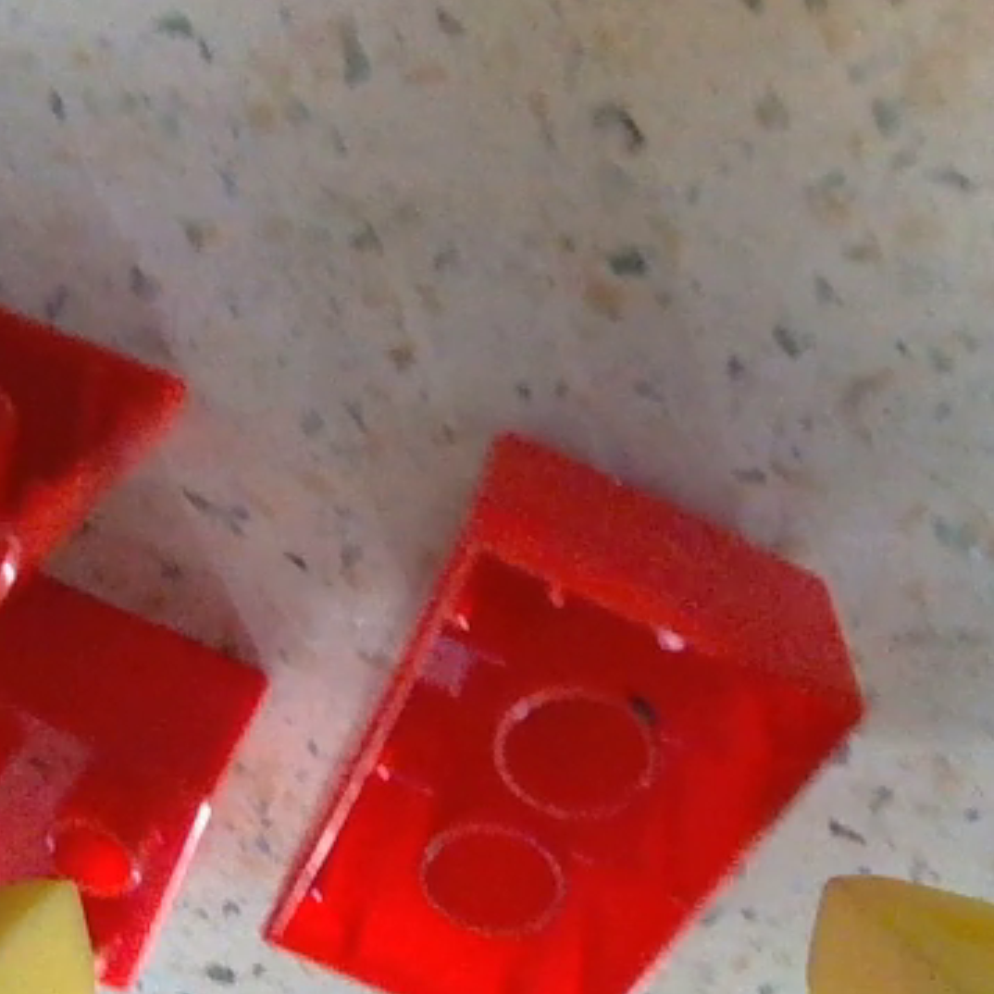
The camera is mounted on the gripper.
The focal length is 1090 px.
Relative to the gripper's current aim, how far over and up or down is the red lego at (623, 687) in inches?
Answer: 0.5 in right and 1.0 in up, then it's aligned.
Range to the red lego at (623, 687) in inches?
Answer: It's 3.3 in away.
